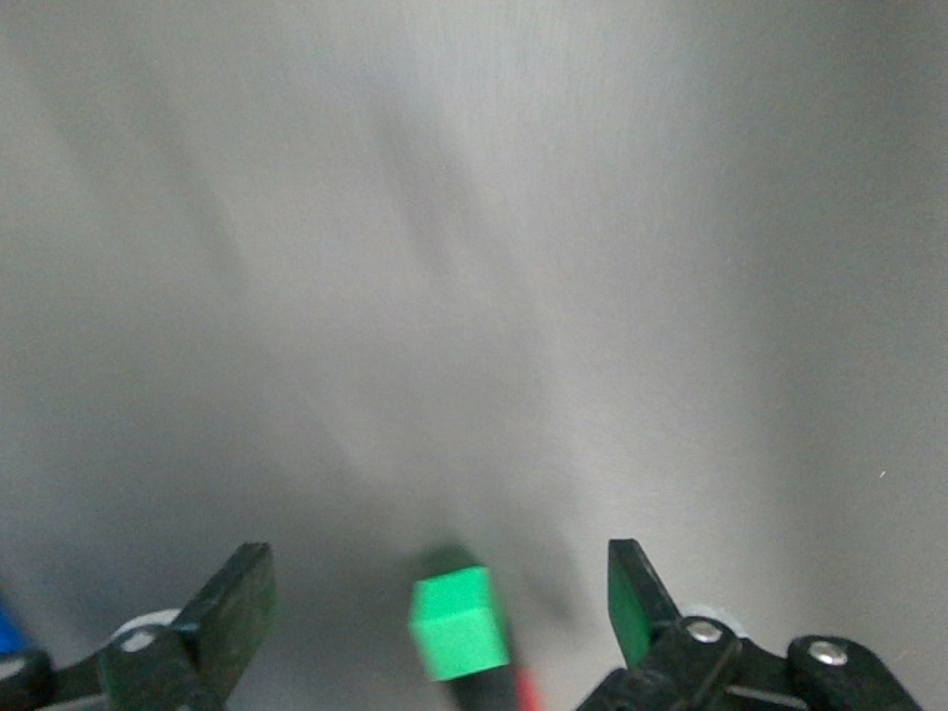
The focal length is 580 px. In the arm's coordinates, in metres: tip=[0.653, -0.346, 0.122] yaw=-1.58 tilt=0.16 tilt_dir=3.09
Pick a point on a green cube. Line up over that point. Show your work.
Green cube: at (455, 622)
Spot straight below the gripper: (459, 423)
Offset right in the picture ≈ -0.002 m
Offset up in the picture ≈ -0.085 m
Picture right, in the arm's axes = (cos(yaw), sin(yaw)) = (cos(-1.58), sin(-1.58)) = (-0.009, -1.000)
Picture up, in the arm's axes = (-sin(yaw), cos(yaw)) = (1.000, -0.009)
Move = offset right * picture right + offset up * picture up = -0.002 * (-0.009, -1.000) + (-0.085) * (1.000, -0.009) = (-0.085, 0.003) m
New position = tip + move = (0.653, -0.346) + (-0.085, 0.003) = (0.568, -0.343) m
Distance to move = sqrt((-0.085)^2 + 0.003^2) = 0.085 m
Already lined up (within 0.02 m)? 0.085 >= 0.02, so no
